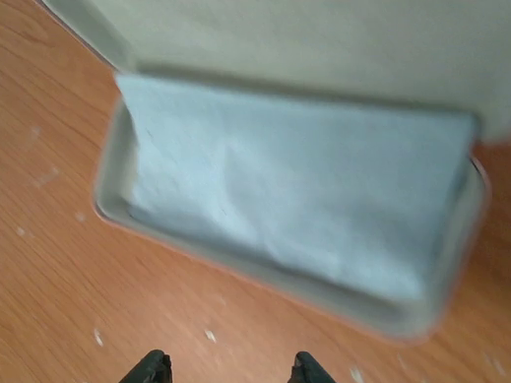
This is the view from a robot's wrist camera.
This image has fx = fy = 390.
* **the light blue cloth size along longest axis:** 0.144m
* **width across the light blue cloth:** 0.069m
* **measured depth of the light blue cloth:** 0.150m
